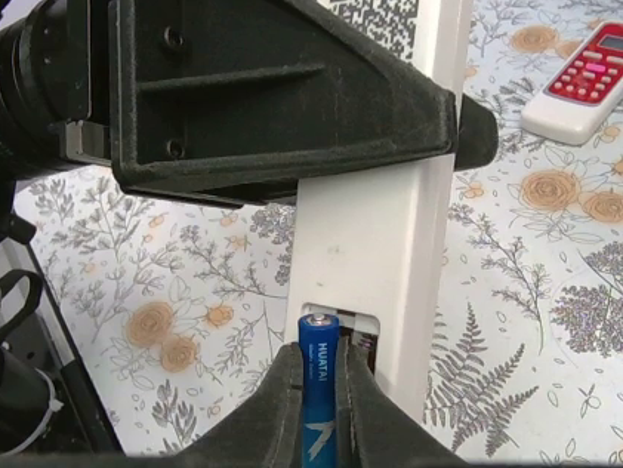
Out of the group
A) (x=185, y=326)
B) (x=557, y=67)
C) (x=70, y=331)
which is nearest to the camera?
(x=185, y=326)

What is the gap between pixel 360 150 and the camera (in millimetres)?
133

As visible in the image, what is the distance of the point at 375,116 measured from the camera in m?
0.132

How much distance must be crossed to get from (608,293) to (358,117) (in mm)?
273

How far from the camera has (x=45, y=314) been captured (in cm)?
47.0

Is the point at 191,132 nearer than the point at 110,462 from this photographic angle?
No

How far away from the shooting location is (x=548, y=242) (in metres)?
0.377

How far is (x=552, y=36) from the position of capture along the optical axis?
1.688 ft

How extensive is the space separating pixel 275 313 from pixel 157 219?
0.528 feet

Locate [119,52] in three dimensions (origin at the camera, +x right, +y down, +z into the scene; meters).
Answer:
(-0.050, -0.047, 0.156)

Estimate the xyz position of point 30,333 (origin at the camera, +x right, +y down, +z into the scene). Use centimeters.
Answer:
(-21.7, 7.7, 44.8)

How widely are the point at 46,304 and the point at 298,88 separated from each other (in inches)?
16.05

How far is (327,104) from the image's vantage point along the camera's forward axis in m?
0.139

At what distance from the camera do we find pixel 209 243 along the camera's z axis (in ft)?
1.534

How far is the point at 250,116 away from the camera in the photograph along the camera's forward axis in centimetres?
15.0

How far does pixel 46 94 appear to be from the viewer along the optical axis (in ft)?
0.648

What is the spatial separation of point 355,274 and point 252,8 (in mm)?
72

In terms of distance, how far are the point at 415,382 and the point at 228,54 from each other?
0.315 ft

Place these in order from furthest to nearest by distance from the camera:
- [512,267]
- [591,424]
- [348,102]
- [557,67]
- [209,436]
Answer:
1. [557,67]
2. [512,267]
3. [591,424]
4. [348,102]
5. [209,436]

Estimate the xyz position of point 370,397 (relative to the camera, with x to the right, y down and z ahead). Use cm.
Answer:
(1.1, 3.0, 10.4)

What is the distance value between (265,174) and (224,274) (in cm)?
30.5

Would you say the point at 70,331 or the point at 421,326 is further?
the point at 70,331

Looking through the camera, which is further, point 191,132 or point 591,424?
point 591,424
